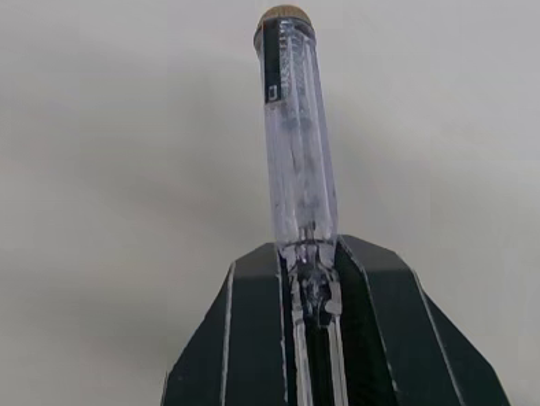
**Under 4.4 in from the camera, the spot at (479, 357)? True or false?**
true

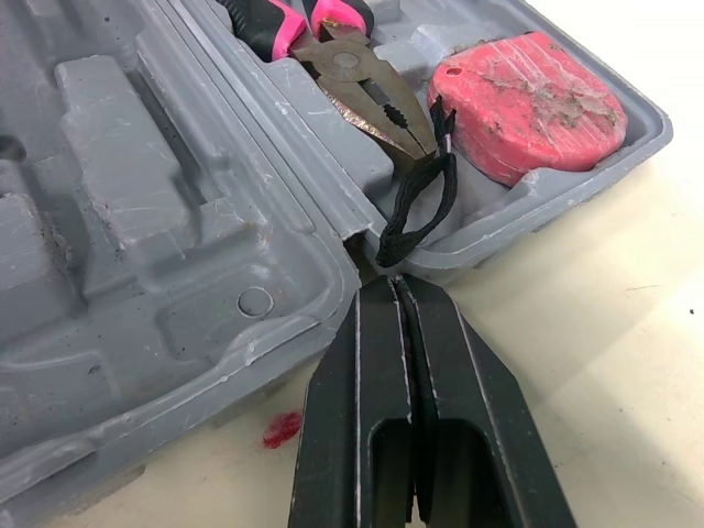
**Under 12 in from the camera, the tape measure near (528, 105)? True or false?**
true

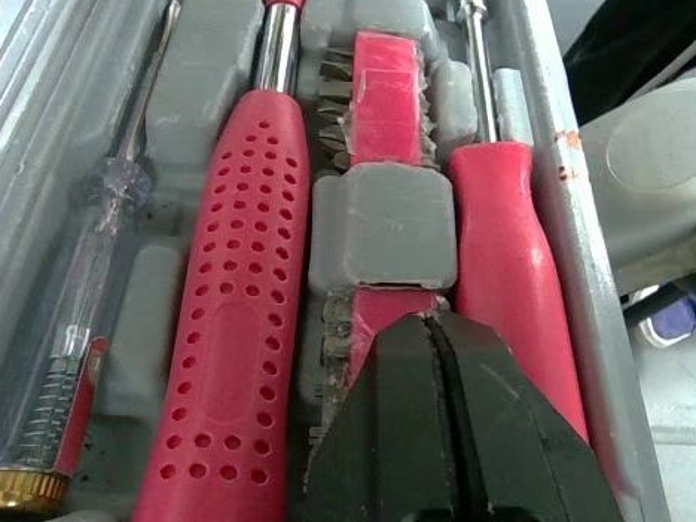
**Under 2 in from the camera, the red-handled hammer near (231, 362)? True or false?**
false

